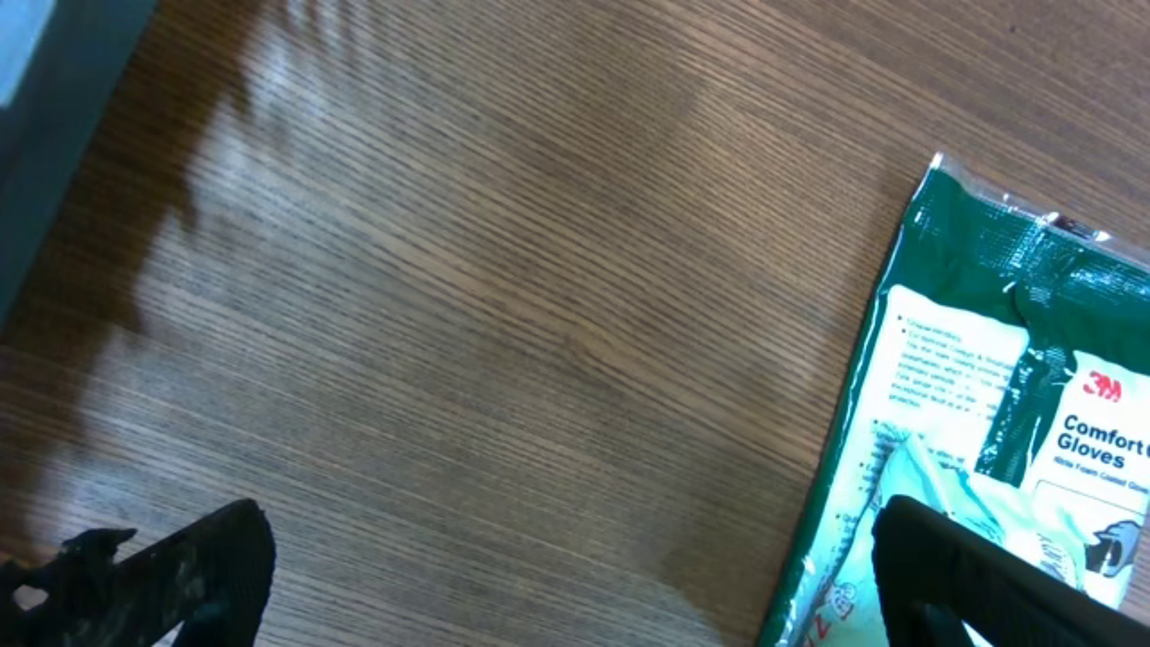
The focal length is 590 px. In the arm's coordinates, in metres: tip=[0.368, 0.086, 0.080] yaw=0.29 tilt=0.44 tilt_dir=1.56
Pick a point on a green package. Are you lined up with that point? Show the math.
Green package: pixel (999, 362)
Spot straight below the gripper: (533, 417)
Gap right in the picture ≈ 0.162 m
Gap up in the picture ≈ 0.017 m
Picture right, in the arm's axes = (cos(yaw), sin(yaw)) = (cos(0.29), sin(0.29)) = (0.958, 0.286)
Picture up, in the arm's axes = (-sin(yaw), cos(yaw)) = (-0.286, 0.958)
Move = gap right × picture right + gap up × picture up = 0.162 × (0.958, 0.286) + 0.017 × (-0.286, 0.958) = (0.150, 0.063) m
New position = tip + move = (0.368, 0.086) + (0.150, 0.063) = (0.518, 0.149) m
Distance to move = √(0.150² + 0.063²) = 0.163 m
Lined up (within 0.02 m)? 0.163 ≥ 0.02, so no
